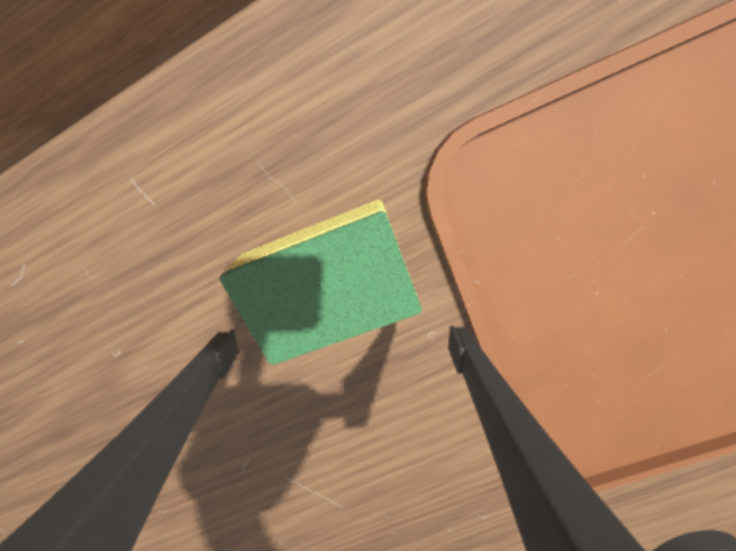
Tell me whether the sponge at pixel [322, 284] is closer to the camera than the surface at [688, 289].
yes
what's the real distance the surface at [619, 63] to the tray at pixel [624, 245]
Answer in a sentence.
That's roughly 100 mm.
What's farther from the viewpoint: the tray at pixel [624, 245] or the surface at [619, 63]? Tell me briefly.
Looks like the tray at pixel [624, 245].
So how far away from us is the surface at [450, 548] in this picture? Tell me briefly.
Around 316 mm.
